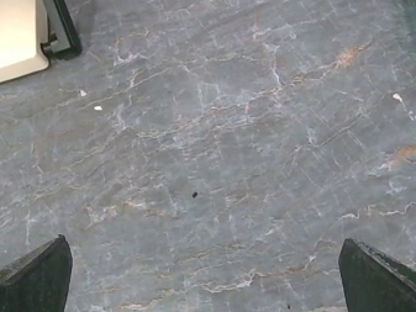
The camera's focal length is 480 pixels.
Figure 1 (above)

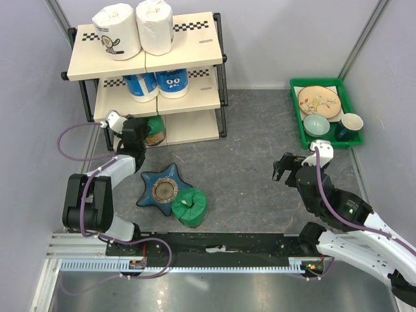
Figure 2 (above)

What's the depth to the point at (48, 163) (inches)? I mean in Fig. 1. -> 17.8 inches.
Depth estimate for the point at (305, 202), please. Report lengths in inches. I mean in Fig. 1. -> Roughly 15.0 inches.
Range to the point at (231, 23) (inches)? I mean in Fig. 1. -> Its depth is about 18.1 inches.
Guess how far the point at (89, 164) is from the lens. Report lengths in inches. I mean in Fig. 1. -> Roughly 17.4 inches.
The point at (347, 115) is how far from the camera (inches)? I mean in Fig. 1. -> That's 15.7 inches.
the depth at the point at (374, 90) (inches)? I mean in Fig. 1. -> It's 15.8 inches away.
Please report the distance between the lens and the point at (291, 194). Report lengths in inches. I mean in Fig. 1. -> 15.2 inches, roughly.
